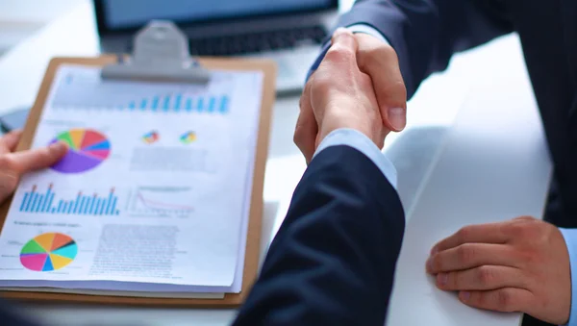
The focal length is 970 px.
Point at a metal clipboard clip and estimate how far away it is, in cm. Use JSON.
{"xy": [159, 58], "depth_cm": 110.1}
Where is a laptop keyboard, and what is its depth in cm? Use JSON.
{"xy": [257, 41], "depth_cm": 126.1}
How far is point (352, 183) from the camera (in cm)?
77.2
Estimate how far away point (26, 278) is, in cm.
89.9
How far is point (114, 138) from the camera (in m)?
1.020
